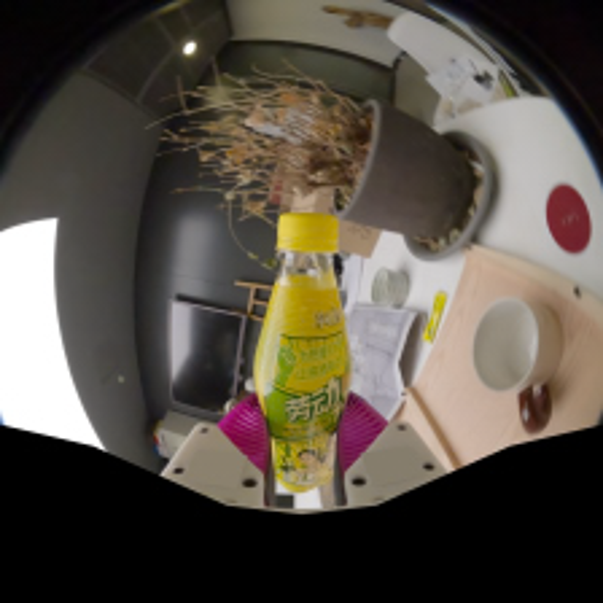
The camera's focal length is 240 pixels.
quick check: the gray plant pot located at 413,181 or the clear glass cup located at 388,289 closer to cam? gray plant pot
